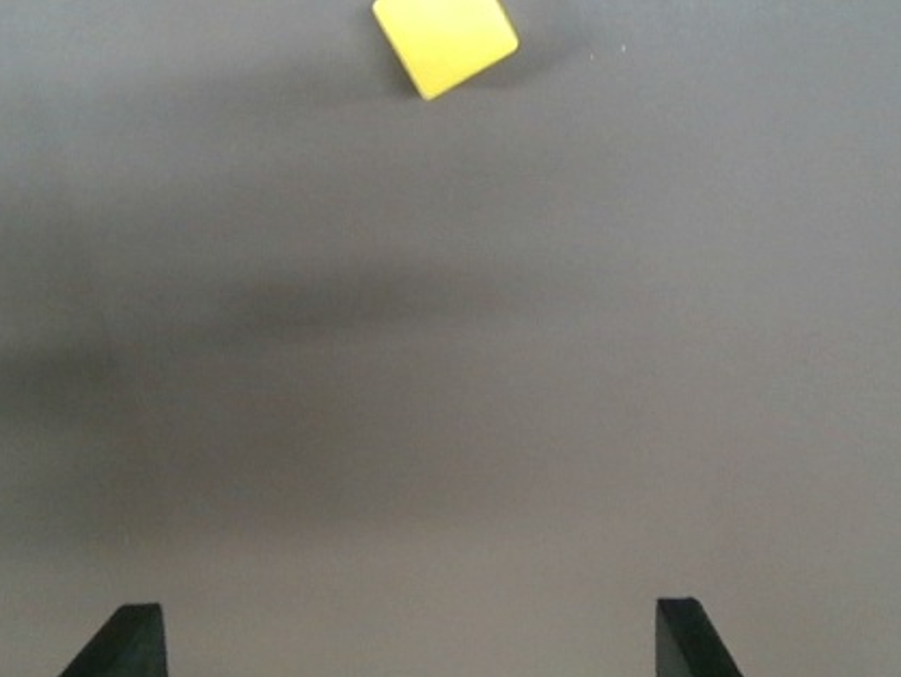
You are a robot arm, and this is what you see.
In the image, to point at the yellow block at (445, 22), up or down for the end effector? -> up
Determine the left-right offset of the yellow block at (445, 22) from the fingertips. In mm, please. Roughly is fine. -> 3 mm to the right
